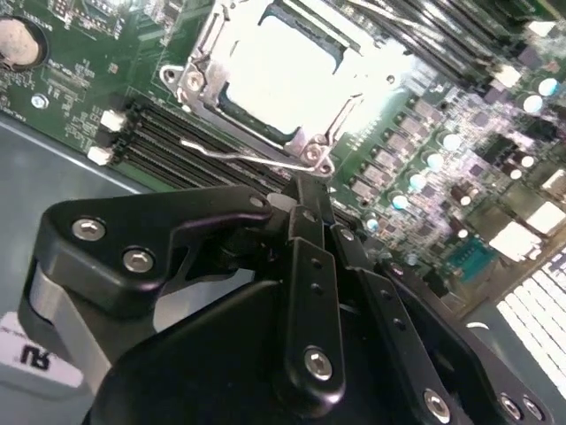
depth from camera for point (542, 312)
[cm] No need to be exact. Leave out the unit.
17
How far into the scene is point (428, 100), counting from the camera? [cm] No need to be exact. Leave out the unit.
18
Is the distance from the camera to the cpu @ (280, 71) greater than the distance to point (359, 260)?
Yes
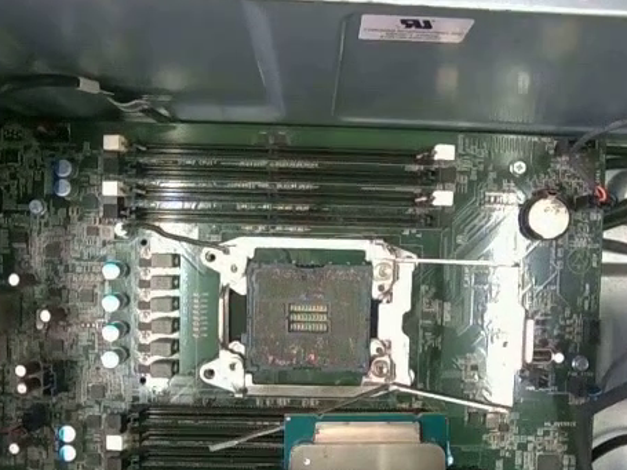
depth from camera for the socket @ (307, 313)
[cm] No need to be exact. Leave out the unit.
26
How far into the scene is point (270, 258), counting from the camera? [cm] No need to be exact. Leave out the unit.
26
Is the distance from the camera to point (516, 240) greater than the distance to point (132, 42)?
Yes
